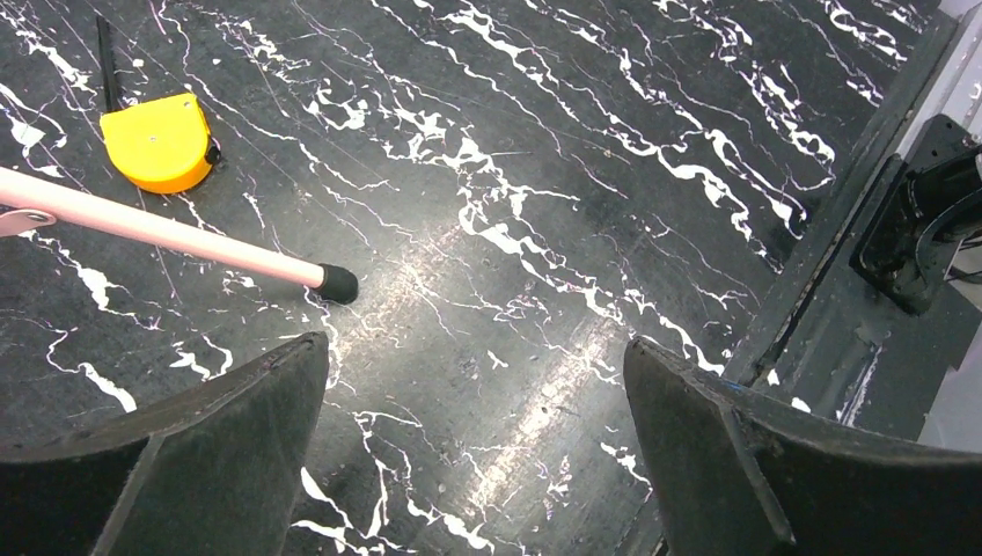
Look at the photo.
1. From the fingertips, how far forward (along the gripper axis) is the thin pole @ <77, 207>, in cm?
6.5
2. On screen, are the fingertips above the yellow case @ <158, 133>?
nope
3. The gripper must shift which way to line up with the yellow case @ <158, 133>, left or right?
left
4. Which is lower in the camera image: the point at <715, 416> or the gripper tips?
the point at <715, 416>
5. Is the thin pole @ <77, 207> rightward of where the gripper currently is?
nope
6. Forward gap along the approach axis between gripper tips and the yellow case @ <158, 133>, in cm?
18.2
